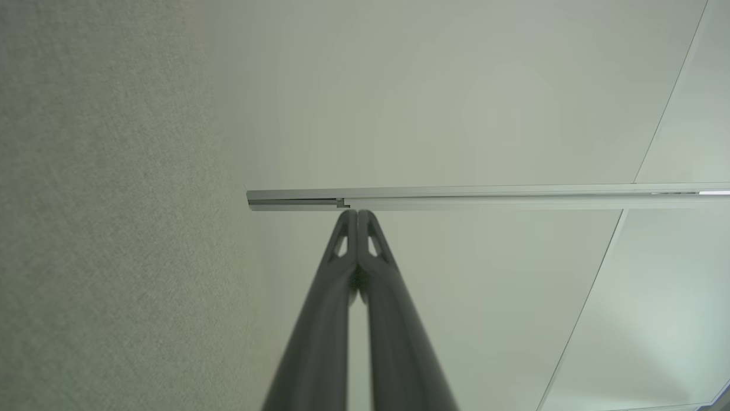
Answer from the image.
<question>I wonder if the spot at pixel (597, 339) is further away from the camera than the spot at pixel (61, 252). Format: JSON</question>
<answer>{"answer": true}</answer>
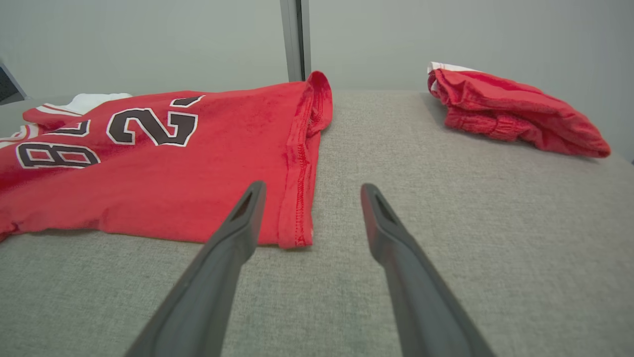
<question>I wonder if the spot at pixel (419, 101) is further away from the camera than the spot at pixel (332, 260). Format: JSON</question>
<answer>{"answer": true}</answer>
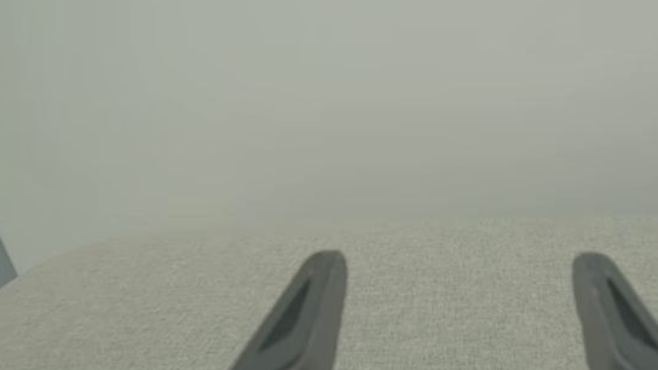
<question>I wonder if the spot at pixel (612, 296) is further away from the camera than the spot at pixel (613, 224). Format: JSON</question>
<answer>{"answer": false}</answer>
